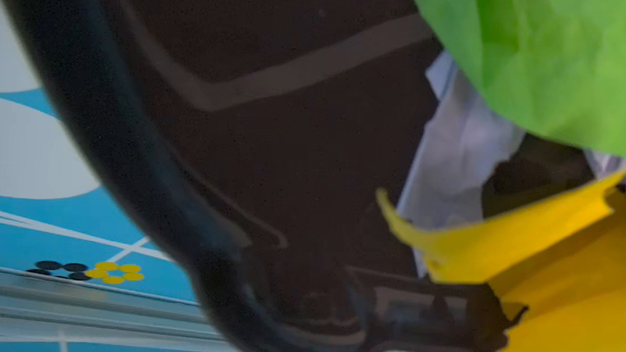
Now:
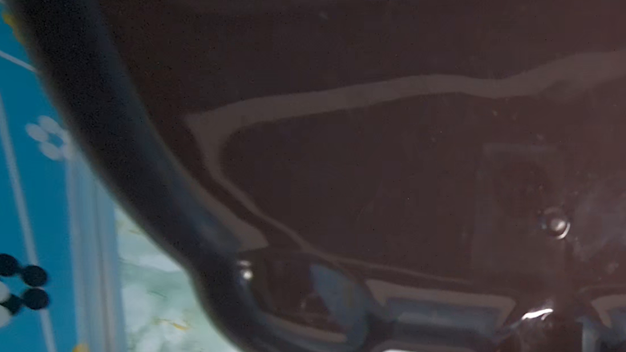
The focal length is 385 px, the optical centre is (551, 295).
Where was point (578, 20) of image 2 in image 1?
out of view
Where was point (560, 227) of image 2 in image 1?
out of view
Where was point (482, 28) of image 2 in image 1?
out of view
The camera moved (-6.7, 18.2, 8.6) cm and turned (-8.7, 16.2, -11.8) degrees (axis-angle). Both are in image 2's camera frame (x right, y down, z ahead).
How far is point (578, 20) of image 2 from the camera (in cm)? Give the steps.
Same point in image 1: out of view, so can't triangulate
Depth by eye ≈ 6.4 cm
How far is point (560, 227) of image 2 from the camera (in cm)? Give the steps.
Same point in image 1: out of view, so can't triangulate
Depth by eye ≈ 7.2 cm
